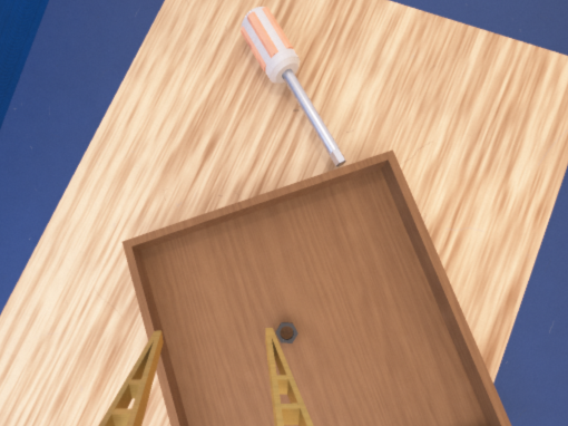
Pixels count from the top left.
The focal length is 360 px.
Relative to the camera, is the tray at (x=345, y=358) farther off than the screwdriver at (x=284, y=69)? No
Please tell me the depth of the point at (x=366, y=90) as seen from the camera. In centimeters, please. 28 centimeters
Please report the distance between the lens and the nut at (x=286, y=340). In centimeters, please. 23 centimeters
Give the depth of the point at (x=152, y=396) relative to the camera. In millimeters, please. 223 millimeters
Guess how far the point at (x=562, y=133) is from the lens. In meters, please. 0.28 meters
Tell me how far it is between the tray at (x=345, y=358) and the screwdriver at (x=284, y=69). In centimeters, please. 20 centimeters
